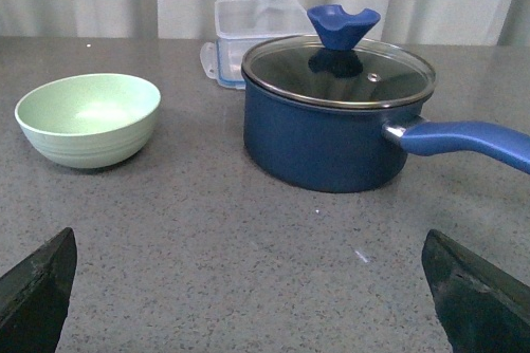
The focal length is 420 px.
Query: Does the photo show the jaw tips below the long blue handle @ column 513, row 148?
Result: Yes
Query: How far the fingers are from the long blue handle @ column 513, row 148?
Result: Approximately 23.7 cm
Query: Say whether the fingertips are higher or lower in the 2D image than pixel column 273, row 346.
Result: Higher
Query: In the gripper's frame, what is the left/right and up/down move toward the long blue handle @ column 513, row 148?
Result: Right by 17.9 cm; down by 5.9 cm
